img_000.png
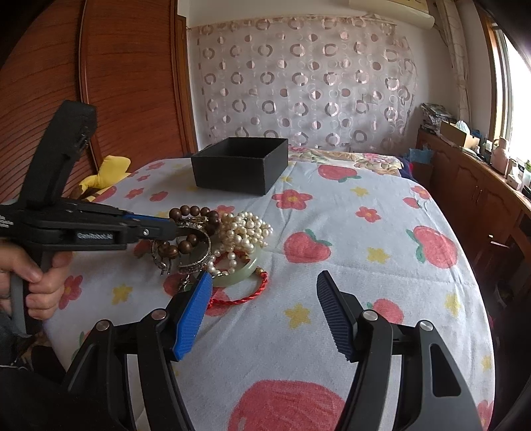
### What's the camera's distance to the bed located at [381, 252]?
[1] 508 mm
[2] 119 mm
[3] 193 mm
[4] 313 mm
[3]

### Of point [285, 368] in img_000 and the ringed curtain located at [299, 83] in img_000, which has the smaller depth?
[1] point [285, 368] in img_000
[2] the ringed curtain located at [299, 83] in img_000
[1]

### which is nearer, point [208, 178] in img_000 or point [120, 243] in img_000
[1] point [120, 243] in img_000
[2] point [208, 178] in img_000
[1]

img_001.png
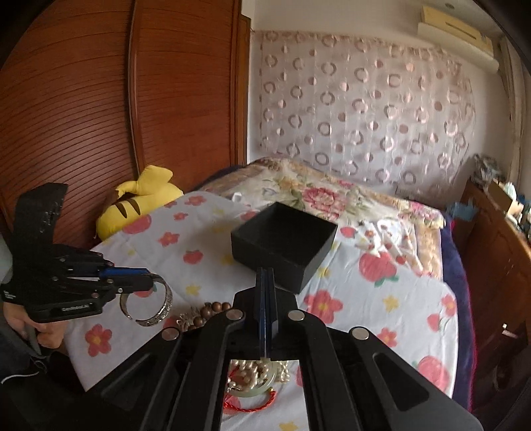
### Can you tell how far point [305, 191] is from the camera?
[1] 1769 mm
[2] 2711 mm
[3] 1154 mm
[3]

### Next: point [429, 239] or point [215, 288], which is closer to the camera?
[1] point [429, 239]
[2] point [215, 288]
[2]

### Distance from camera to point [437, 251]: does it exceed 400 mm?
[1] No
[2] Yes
[2]

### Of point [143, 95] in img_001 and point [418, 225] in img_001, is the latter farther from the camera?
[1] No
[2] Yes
[2]

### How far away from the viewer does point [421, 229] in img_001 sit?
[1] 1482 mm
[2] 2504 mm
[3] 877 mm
[3]

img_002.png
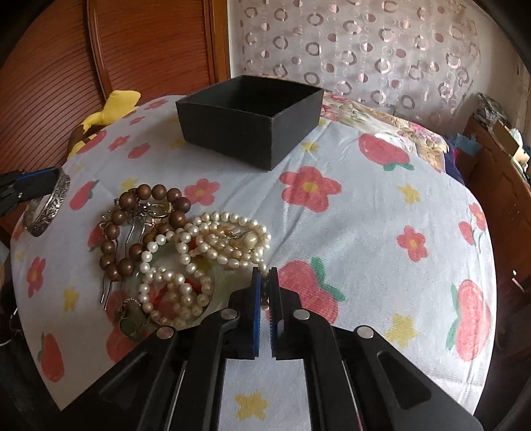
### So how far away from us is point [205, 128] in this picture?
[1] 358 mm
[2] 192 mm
[2]

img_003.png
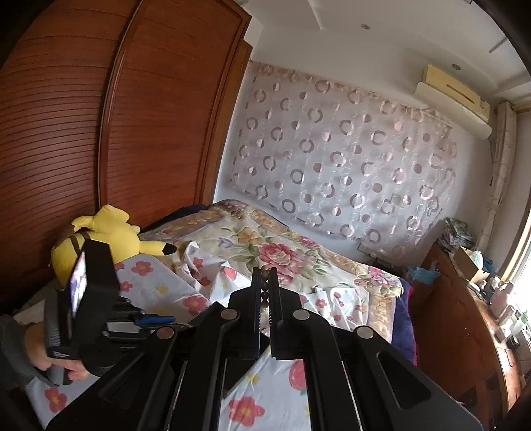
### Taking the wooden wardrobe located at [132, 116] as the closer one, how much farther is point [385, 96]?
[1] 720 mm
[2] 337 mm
[1]

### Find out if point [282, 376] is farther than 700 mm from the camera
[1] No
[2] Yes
[1]

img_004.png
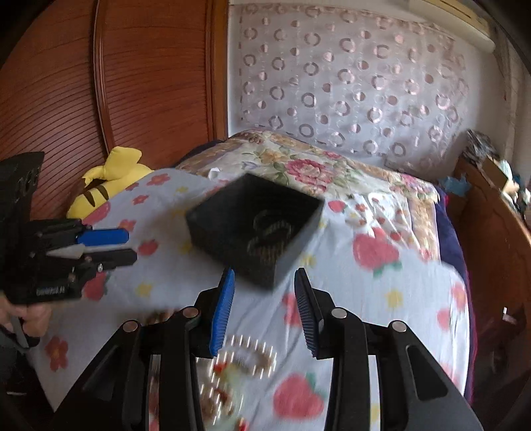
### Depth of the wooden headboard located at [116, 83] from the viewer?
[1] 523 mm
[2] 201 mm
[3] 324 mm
[1]

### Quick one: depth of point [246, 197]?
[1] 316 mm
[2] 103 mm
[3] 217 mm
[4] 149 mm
[1]

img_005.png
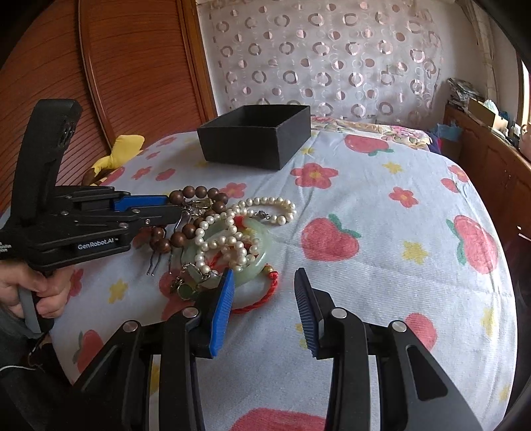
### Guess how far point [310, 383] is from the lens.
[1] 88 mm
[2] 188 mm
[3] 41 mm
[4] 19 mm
[1]

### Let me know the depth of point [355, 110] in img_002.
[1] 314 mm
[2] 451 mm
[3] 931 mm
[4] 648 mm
[3]

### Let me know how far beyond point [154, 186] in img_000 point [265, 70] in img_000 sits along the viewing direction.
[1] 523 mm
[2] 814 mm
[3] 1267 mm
[3]

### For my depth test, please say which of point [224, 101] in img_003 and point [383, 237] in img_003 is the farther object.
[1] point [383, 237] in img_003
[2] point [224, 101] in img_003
[1]

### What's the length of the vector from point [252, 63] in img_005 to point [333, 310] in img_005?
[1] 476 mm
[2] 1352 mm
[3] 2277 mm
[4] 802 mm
[3]

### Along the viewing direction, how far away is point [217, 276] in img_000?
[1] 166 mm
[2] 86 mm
[1]

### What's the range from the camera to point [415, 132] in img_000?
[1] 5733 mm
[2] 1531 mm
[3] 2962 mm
[2]

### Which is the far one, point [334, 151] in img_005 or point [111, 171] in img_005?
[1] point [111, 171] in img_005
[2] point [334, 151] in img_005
[1]

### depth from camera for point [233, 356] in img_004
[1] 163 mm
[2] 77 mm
[1]

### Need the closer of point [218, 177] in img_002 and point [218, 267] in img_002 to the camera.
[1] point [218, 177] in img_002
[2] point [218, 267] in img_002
[2]

